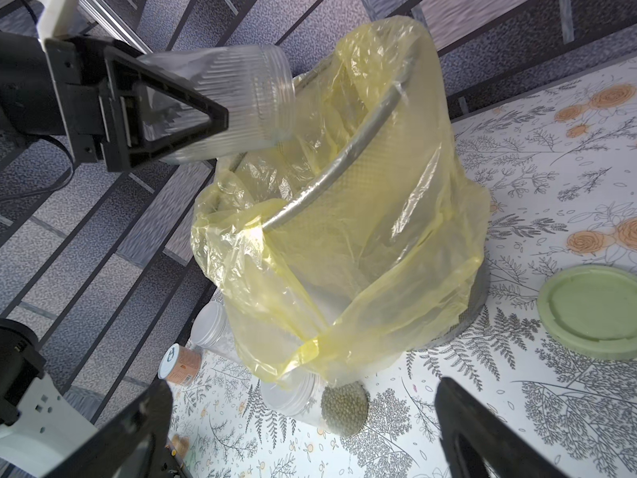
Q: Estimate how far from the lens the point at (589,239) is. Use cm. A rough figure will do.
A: Its depth is about 30 cm.
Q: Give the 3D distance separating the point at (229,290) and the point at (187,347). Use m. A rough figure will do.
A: It's about 0.64 m.
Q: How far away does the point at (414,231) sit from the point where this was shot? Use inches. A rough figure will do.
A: Depth: 7 in.
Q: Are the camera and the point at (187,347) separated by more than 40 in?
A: no
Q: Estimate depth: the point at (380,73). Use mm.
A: That's 247 mm.
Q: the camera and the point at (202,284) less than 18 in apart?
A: no
